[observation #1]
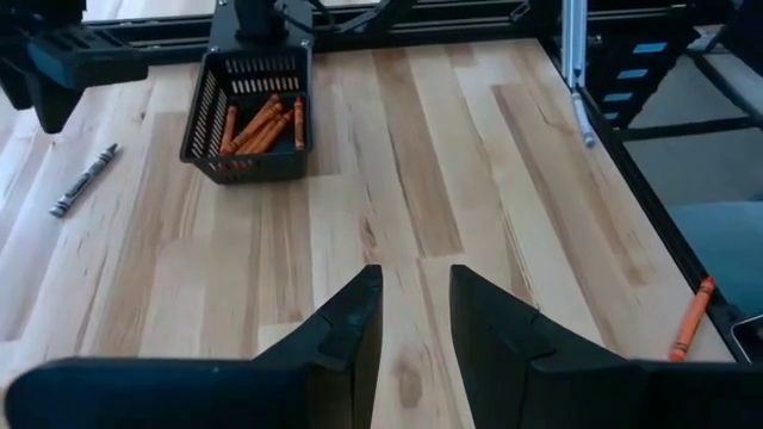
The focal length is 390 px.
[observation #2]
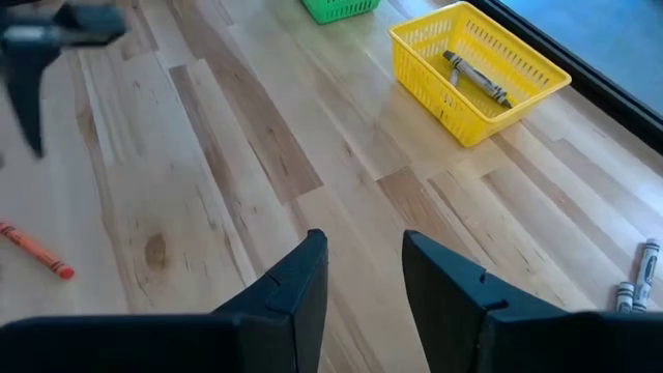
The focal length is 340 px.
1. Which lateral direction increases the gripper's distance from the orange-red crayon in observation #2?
right
